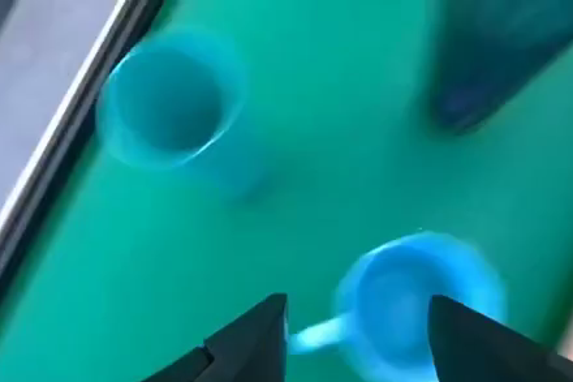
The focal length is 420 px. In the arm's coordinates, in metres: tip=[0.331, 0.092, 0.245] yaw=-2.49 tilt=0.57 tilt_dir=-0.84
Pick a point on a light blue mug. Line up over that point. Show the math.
Light blue mug: pixel (377, 337)
Where the gripper would land: (350, 326)
Offset right in the image: about 0.016 m
Offset up in the image: about -0.007 m
Image right, in the arm's axes = (cos(yaw), sin(yaw)) = (cos(-2.49), sin(-2.49)) = (-0.795, -0.606)
Image up, in the arm's axes = (-sin(yaw), cos(yaw)) = (0.606, -0.795)
Move = offset right * image right + offset up * image up = 0.016 * (-0.795, -0.606) + (-0.007) * (0.606, -0.795) = (-0.017, -0.004) m
Goal = tip + move = (0.331, 0.092) + (-0.017, -0.004) = (0.314, 0.088) m
Distance to move = sqrt((-0.017)^2 + (-0.004)^2) = 0.017 m
Lined up before moving (within 0.02 m)? 0.017 < 0.02, so yes
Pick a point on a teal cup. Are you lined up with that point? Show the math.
Teal cup: pixel (171, 102)
Where the gripper would land: (350, 326)
Offset right in the image: about -0.113 m
Offset up in the image: about 0.139 m
Image right, in the arm's axes = (cos(yaw), sin(yaw)) = (cos(-2.49), sin(-2.49)) = (-0.795, -0.606)
Image up, in the arm's axes = (-sin(yaw), cos(yaw)) = (0.606, -0.795)
Move = offset right * image right + offset up * image up = -0.113 * (-0.795, -0.606) + 0.139 * (0.606, -0.795) = (0.174, -0.042) m
Goal = tip + move = (0.331, 0.092) + (0.174, -0.042) = (0.505, 0.050) m
Distance to move = sqrt(0.174^2 + (-0.042)^2) = 0.179 m
Lined up (within 0.02 m)? 0.179 >= 0.02, so no
